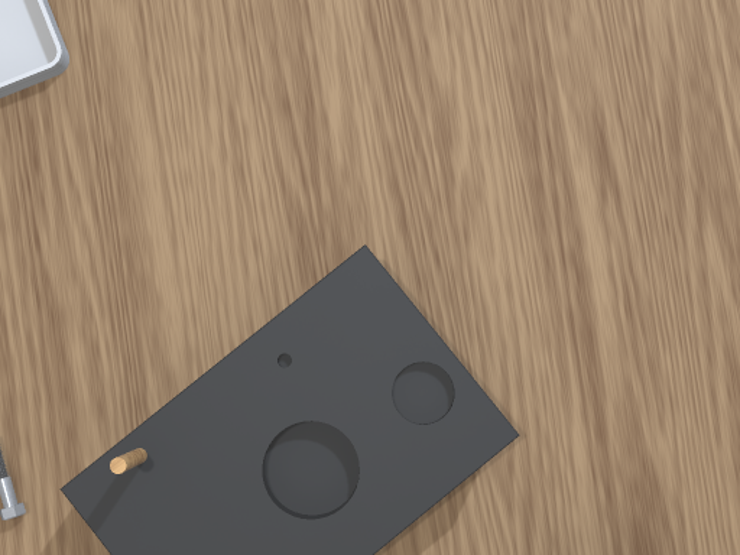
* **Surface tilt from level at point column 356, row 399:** 0°
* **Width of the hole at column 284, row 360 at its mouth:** 5 millimeters
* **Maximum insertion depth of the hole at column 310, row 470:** 8 millimeters
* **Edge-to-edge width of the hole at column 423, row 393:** 20 millimeters
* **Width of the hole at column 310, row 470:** 31 millimeters
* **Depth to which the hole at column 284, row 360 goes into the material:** 3 millimeters
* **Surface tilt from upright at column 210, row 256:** 90°
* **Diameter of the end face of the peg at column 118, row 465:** 5 millimeters
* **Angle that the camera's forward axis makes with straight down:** 4°
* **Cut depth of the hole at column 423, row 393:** 4 millimeters
